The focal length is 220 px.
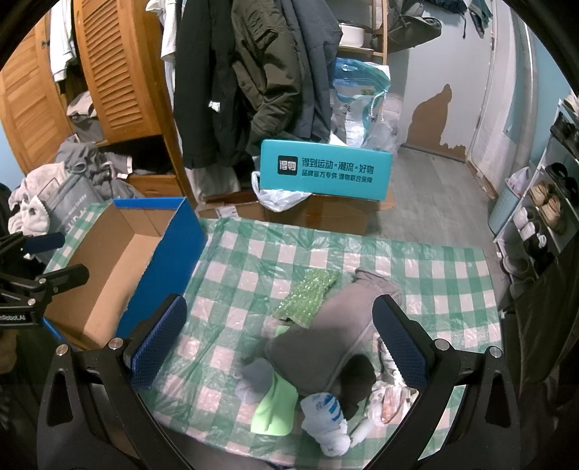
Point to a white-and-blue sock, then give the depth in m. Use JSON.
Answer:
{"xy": [326, 419], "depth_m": 0.184}

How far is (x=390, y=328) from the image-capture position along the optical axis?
0.271 feet

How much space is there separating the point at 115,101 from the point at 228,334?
0.953 m

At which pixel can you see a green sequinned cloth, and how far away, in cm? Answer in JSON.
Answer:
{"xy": [308, 297], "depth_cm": 30.5}

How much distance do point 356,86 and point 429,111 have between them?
117.6cm

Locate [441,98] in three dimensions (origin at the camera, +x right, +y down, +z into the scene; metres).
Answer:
(1.103, -0.930, 1.011)

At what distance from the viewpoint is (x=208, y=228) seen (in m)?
0.441

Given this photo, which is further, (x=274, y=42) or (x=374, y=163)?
(x=374, y=163)

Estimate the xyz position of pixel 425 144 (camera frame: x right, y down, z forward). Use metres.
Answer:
(1.091, -0.676, 1.327)

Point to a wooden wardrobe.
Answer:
(119,72)

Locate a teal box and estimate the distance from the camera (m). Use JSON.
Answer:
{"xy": [326, 169], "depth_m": 0.542}

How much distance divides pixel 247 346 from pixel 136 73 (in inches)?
34.53

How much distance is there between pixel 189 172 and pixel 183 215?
52.6 cm

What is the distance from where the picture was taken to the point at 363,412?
0.218 meters

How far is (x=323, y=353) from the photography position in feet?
0.857

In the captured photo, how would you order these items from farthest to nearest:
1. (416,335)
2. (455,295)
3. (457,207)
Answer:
1. (457,207)
2. (455,295)
3. (416,335)

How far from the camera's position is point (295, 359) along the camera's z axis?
0.262 metres

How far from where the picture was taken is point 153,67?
1.738 feet

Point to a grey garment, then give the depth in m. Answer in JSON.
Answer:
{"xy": [326, 340], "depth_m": 0.268}

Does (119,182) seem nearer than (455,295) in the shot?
No

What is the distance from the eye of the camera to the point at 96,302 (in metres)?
0.341

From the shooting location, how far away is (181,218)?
0.332 m

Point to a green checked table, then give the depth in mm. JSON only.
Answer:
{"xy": [326, 260], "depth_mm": 388}
